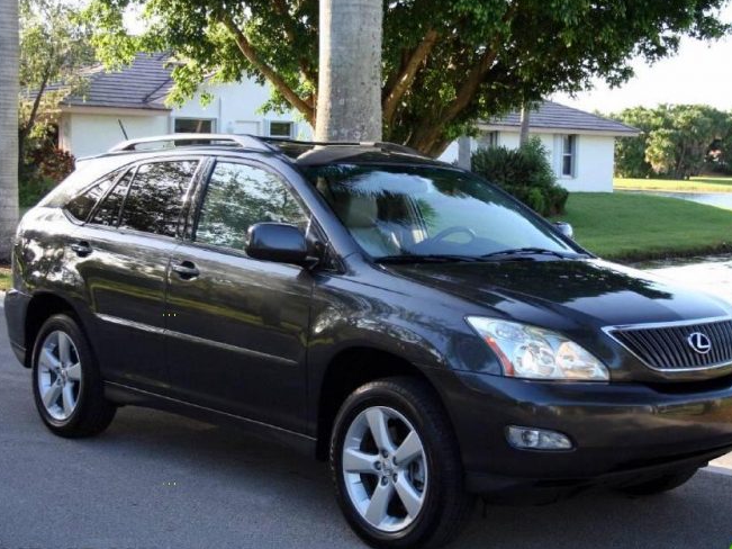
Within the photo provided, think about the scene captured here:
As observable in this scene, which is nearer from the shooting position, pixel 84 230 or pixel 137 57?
pixel 84 230

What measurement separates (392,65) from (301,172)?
34.8 feet

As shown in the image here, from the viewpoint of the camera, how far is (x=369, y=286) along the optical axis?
5170mm

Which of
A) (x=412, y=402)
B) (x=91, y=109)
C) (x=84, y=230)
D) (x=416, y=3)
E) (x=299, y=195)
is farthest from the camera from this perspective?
(x=91, y=109)

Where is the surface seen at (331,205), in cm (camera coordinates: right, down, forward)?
(-18, -35, 565)

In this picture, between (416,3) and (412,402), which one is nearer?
(412,402)

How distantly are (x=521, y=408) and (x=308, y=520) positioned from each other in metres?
1.46

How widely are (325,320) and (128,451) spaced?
6.94 feet

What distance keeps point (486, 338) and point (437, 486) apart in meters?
0.66

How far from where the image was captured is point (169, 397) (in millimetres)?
6252

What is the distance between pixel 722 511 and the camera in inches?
225

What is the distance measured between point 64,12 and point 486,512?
86.1 ft

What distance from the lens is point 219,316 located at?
582 cm

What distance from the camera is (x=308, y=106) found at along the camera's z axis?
1692 cm

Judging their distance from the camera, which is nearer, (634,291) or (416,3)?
(634,291)

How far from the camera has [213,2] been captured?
15411 millimetres

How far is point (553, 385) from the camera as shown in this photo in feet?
14.9

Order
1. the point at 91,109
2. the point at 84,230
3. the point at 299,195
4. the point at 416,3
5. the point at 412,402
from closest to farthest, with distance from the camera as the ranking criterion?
the point at 412,402, the point at 299,195, the point at 84,230, the point at 416,3, the point at 91,109

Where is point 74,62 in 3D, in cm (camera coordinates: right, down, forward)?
(-774, -564, 2981)

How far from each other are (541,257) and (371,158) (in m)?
1.12

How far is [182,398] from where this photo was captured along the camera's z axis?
6153 mm

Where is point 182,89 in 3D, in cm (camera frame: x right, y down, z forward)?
(-305, -308, 1861)

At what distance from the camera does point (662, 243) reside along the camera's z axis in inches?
899
